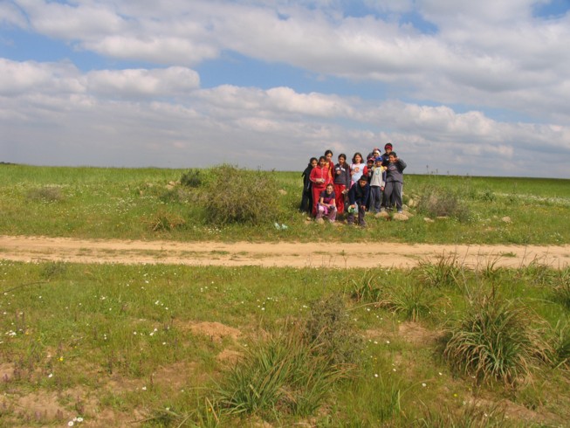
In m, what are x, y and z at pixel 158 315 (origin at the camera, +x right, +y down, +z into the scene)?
(-1.61, 1.29, 5.86)

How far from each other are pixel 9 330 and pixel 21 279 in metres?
2.14

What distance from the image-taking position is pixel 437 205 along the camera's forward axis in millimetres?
14195

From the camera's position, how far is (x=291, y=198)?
15.8 m

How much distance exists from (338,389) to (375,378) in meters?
0.45

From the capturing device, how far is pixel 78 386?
14.5 ft

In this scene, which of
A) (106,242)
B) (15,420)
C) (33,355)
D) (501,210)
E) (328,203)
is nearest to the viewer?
(15,420)

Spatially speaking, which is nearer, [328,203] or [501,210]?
[328,203]

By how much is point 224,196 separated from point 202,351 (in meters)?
7.69

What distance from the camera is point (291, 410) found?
4125 mm

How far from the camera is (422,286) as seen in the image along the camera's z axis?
7.07 metres

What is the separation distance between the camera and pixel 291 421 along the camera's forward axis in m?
4.04

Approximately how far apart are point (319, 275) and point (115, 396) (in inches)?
163

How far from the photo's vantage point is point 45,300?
6.18 metres

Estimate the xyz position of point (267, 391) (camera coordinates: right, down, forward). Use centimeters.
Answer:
(-16, 158, 410)

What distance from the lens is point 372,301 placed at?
6.63 metres

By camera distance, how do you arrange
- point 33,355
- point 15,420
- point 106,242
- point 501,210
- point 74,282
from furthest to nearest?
1. point 501,210
2. point 106,242
3. point 74,282
4. point 33,355
5. point 15,420

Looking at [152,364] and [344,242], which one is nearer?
[152,364]

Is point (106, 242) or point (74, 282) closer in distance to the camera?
point (74, 282)

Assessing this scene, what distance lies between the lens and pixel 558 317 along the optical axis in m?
6.30

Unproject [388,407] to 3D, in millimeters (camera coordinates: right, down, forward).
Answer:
(942, 1753, 4172)

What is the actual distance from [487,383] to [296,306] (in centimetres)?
251

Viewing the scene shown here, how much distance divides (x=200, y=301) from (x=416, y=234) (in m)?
7.40
